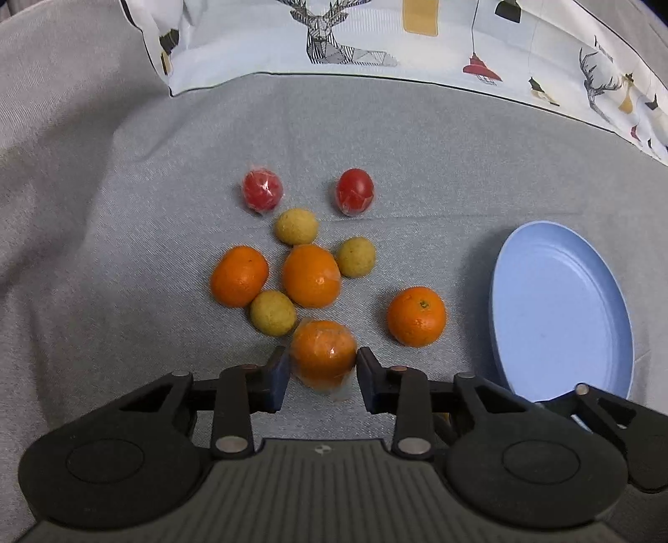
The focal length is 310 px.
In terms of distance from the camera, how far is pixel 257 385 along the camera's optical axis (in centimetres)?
9.6

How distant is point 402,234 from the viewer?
0.762 feet

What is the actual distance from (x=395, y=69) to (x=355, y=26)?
0.097 metres

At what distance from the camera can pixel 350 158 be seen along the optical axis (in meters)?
0.258

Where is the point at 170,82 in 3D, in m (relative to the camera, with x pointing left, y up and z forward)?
(0.180, 0.227, 0.274)

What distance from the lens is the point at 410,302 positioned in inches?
7.17

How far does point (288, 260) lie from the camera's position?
190mm

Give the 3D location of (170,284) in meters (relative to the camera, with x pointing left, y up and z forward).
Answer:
(0.107, -0.004, 0.195)

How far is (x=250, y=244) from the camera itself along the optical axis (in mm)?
214

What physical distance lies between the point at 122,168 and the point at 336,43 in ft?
1.054

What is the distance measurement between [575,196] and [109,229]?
487 millimetres

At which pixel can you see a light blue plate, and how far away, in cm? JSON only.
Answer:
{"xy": [559, 309], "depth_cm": 21.7}

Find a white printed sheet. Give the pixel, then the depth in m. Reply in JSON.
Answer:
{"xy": [418, 42], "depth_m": 0.349}

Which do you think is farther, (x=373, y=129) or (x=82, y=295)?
(x=373, y=129)

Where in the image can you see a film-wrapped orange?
(324,355)

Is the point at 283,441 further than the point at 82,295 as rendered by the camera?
No

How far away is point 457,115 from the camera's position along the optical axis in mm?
307

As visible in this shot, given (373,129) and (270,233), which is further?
(373,129)

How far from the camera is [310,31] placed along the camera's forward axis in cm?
32.5

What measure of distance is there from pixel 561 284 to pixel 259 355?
10.43 inches
